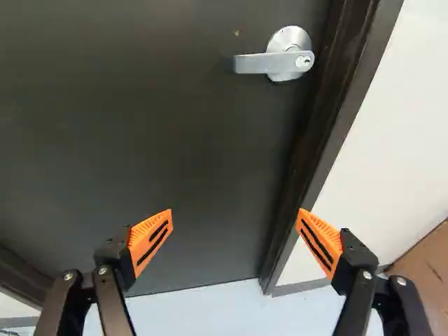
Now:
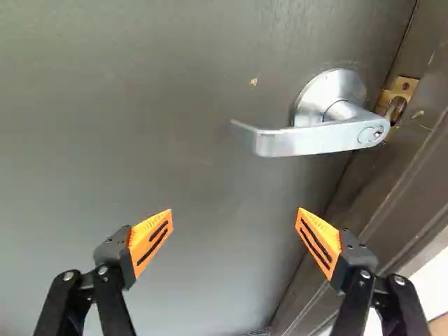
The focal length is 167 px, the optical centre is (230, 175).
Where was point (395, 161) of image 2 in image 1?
[320, 83]
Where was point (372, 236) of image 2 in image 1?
[312, 137]
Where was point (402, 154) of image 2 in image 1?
[322, 77]
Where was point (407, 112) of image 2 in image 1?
[324, 51]
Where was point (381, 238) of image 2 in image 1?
[316, 135]
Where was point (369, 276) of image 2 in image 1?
on the gripper
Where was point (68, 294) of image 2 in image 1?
on the gripper
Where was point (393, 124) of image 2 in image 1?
[319, 61]
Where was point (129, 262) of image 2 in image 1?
on the gripper
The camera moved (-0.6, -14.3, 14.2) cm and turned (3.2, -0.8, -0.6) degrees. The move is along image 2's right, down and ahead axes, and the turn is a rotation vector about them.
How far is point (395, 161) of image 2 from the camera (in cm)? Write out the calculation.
Same point in image 1: (320, 83)
Lens distortion: small
Corrected for the turn = (320, 83) rotated by (-3.2, 0.8, 0.6) degrees = (321, 95)
Parallax in x = 321 − 395 = -74 px
Pixels from centre = 321 − 230 = 91 px
Depth = (focal length × move right − pixels from centre × move ahead) ÷ parallax = (167 × (-0.6) − 91 × 14.2) ÷ (-74) = (-100.2 − 1292.2) ÷ (-74) = -1392.4 ÷ (-74) = 18.8 cm
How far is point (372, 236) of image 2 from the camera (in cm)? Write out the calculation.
Same point in image 1: (312, 137)
Lens distortion: small
Corrected for the turn = (312, 137) rotated by (-3.2, 0.8, 0.6) degrees = (314, 147)
Parallax in y = 147 − 236 = -89 px
Pixels from centre = 147 − 175 = -28 px
Depth = (focal length × move down − pixels from centre × move ahead) ÷ parallax = (167 × (-14.3) − (-28) × 14.2) ÷ (-89) = (-2388.1 − (-397.6)) ÷ (-89) = -1990.5 ÷ (-89) = 22.4 cm
